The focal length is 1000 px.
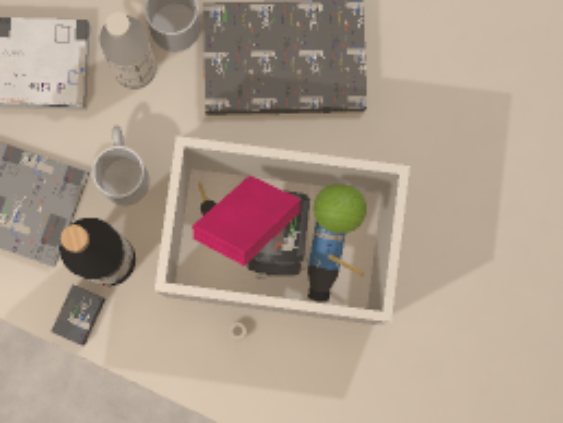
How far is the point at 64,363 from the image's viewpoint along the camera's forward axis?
6.790ft

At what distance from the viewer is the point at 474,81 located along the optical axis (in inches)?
58.04

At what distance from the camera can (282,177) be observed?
1.42 meters

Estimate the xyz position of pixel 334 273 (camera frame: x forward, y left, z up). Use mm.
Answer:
(1380, -73, -86)

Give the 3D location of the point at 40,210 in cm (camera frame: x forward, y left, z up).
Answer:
(141.1, 34.5, 0.2)

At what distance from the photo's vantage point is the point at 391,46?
58.14 inches

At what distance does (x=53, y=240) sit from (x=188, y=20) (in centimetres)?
37.7

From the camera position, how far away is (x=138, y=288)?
1.42 m

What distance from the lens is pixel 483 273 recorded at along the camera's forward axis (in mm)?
1438

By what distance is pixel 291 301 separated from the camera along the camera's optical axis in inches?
49.32

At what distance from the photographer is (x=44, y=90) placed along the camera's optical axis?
4.656 feet

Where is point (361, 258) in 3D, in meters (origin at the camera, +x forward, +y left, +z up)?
(1.431, -0.113, -0.067)

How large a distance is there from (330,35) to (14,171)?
493 mm

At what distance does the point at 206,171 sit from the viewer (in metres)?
1.44
